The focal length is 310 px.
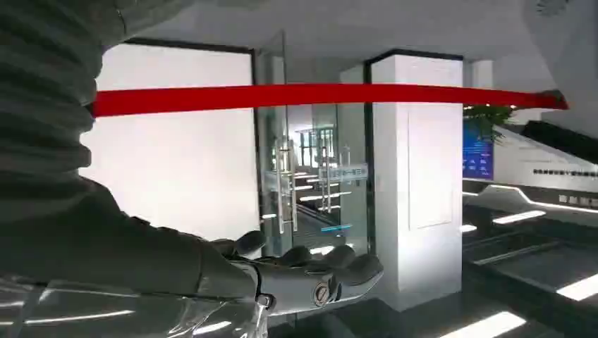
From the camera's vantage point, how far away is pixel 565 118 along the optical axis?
973 mm

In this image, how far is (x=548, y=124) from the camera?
1.000 meters

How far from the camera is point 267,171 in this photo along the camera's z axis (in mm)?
3073

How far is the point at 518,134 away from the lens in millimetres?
1008
